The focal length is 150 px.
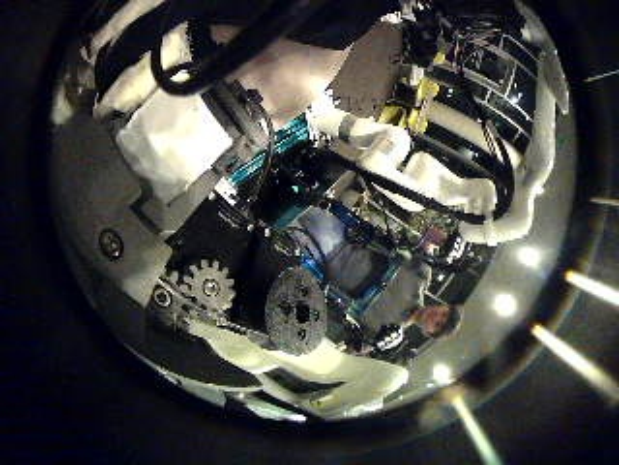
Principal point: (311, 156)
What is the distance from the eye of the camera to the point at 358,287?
0.524 metres

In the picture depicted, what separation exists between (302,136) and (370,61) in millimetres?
1830

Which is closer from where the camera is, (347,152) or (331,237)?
(331,237)

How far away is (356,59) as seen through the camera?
147.7 cm

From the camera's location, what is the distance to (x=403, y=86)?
101.35 inches

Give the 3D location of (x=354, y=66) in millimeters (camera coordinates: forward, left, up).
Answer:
(1515, -506, 1058)

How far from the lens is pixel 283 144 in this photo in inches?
19.09

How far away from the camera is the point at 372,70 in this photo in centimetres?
176.9

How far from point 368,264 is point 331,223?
29.5 centimetres

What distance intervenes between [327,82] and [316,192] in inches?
12.51

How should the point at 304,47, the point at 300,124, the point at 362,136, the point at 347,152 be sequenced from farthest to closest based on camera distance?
the point at 347,152
the point at 300,124
the point at 362,136
the point at 304,47

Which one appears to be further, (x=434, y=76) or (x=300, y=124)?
(x=434, y=76)

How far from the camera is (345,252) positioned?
0.661 metres

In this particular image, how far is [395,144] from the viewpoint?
32.8 centimetres

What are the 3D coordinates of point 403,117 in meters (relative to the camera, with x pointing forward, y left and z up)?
(2.299, -1.630, 0.707)

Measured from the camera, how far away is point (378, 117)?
2528mm

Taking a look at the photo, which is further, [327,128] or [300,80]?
[327,128]

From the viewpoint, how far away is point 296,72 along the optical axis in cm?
32.4

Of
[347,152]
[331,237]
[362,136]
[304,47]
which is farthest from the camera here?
[347,152]

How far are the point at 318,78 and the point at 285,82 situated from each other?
10.6cm

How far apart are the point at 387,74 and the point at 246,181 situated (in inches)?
104.32

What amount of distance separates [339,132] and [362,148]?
0.086 m

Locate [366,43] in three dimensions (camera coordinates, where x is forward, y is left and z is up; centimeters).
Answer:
(144.4, -67.2, 139.3)
